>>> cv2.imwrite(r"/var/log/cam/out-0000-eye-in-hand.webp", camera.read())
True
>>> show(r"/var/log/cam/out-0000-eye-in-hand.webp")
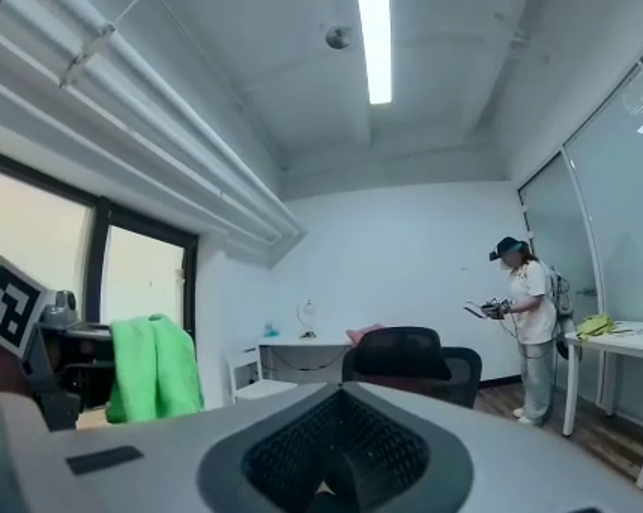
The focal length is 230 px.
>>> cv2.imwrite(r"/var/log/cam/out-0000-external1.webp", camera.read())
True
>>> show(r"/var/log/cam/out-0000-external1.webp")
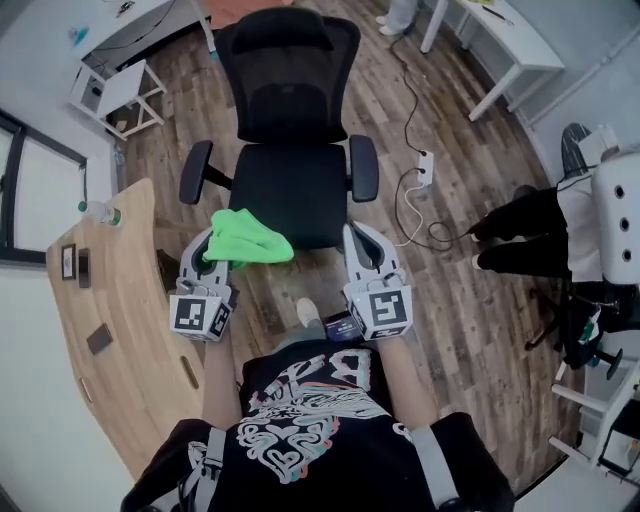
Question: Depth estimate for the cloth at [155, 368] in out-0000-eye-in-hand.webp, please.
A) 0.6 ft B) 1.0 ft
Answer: A)

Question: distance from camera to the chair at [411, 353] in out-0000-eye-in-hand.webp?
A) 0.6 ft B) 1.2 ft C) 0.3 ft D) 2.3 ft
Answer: D)

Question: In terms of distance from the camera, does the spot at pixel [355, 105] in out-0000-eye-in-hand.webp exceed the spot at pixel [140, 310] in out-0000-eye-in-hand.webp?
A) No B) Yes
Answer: B)

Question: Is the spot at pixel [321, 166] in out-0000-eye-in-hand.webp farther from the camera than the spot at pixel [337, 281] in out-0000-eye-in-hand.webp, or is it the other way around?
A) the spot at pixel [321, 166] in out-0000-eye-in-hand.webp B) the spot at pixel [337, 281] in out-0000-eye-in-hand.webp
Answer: A)

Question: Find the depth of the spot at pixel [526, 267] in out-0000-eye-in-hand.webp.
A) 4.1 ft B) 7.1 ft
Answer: A)

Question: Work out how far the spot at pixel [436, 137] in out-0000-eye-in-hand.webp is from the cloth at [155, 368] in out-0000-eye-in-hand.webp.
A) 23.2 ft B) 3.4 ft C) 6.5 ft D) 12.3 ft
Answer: D)

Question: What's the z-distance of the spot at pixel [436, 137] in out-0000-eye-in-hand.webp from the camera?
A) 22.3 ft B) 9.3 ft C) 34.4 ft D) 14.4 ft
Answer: B)

